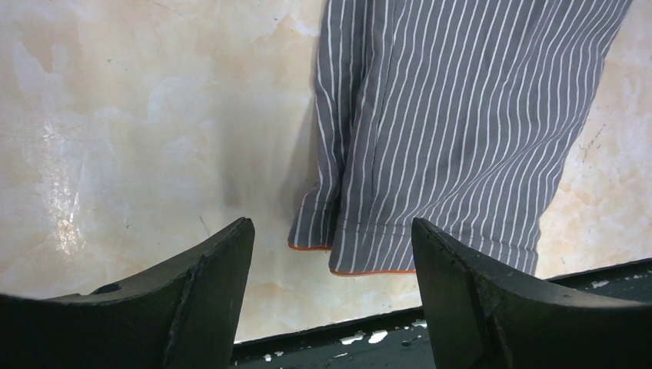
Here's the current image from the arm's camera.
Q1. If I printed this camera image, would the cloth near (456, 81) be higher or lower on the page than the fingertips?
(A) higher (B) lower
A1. (A) higher

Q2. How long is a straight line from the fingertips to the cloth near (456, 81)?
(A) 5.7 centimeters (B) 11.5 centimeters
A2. (B) 11.5 centimeters

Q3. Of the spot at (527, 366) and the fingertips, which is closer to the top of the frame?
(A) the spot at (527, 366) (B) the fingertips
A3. (B) the fingertips

